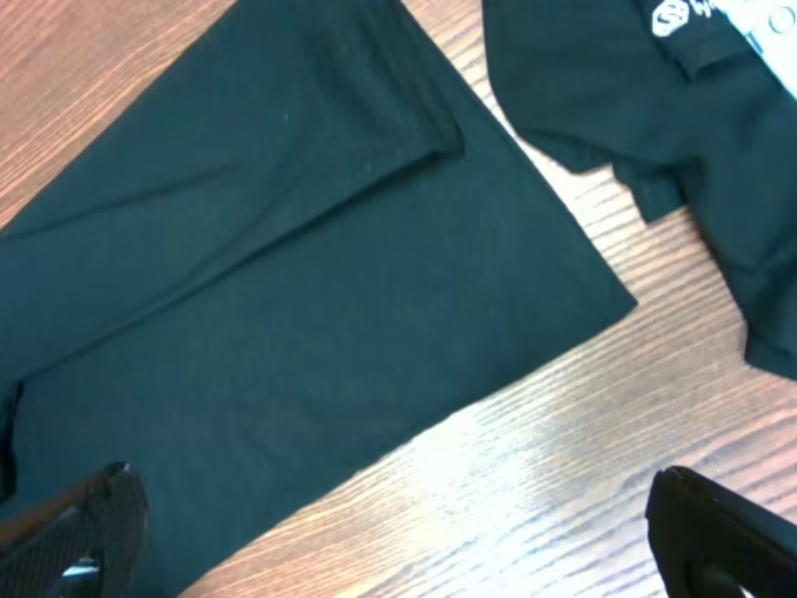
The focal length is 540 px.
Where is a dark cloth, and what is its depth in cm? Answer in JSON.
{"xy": [303, 263], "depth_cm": 36.1}
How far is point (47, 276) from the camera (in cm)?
41.3
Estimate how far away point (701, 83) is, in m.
0.283
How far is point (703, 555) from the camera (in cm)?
8.0
